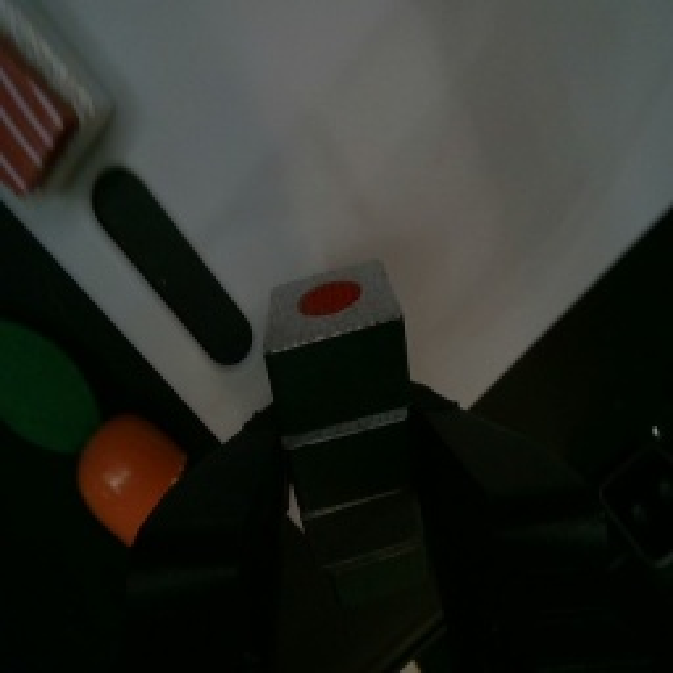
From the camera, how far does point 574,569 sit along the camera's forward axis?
7.2 cm

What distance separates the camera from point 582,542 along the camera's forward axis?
7.2 cm
